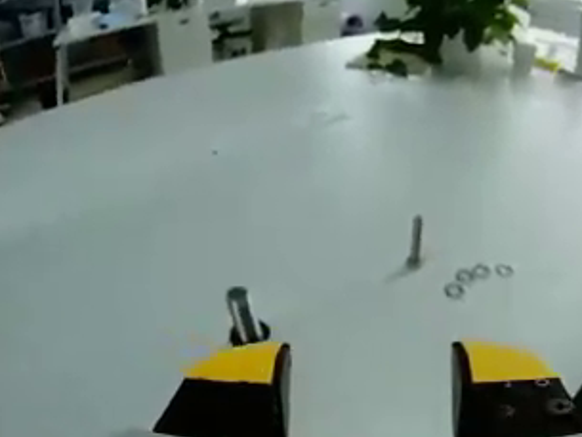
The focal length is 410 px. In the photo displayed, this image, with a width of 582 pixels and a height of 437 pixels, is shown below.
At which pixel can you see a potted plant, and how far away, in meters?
(453,2), 0.830 meters

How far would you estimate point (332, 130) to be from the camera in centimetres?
69.7

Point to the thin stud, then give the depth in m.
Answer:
(415, 243), 0.387 m

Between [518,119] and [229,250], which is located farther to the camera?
[518,119]

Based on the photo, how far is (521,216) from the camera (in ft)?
1.462

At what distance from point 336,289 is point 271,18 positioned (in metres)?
3.718

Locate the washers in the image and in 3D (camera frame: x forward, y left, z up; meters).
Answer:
(476, 277), at (0.378, -0.185, -0.065)

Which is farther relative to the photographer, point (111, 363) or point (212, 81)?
point (212, 81)

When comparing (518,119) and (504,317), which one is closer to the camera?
(504,317)

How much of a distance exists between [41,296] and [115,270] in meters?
0.104

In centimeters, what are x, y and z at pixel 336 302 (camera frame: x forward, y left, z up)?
(37.9, -4.2, -8.1)

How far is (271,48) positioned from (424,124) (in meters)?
3.423

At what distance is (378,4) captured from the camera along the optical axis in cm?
334.8

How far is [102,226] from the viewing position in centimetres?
51.3

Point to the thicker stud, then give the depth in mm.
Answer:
(241, 315), 310 mm

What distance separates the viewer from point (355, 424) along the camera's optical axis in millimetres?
274

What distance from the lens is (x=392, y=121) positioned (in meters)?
0.711

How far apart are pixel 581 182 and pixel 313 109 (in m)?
0.516

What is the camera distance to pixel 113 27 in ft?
8.352

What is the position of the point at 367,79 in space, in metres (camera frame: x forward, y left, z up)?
(0.931, -0.182, 0.339)

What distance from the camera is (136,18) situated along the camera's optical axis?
276.7cm
